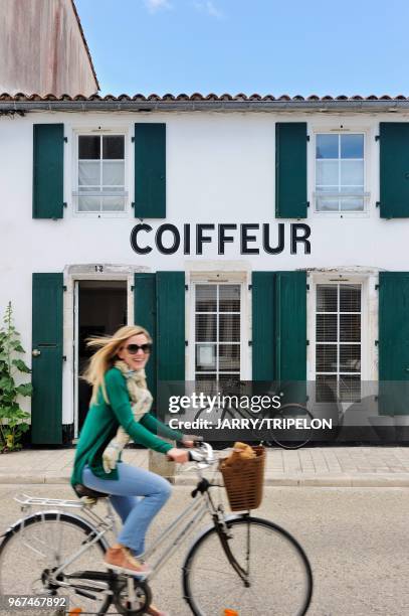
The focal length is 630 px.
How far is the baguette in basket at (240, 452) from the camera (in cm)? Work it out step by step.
Edge pixels: (220, 461), (255, 452)
Physical span ≈ 18.1 cm
Span in the image = √((255 - 220)² + (461 - 452)²) = 36 px
Depth = focal length × physical span / span in the image = 630 × 18.1 / 36 = 316.8 cm
